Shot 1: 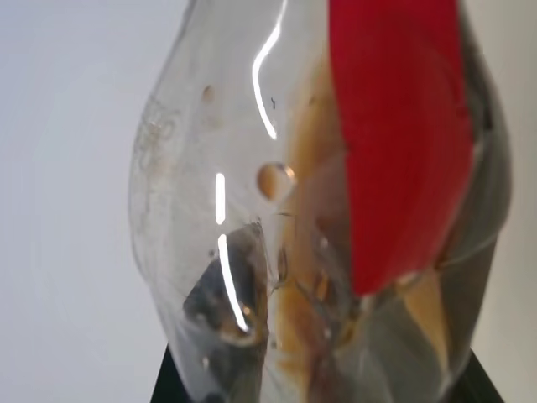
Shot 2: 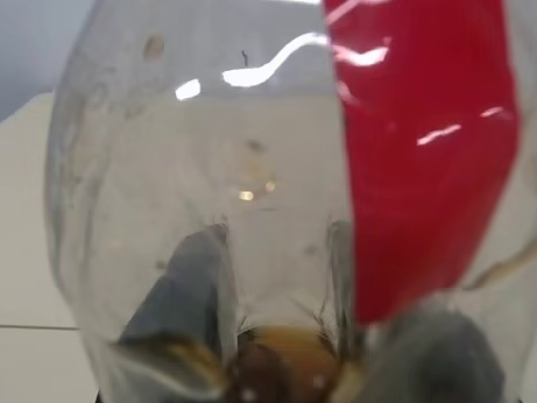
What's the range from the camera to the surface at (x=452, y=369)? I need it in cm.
7.6
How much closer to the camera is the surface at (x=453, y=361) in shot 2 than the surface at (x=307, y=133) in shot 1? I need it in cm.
11.0
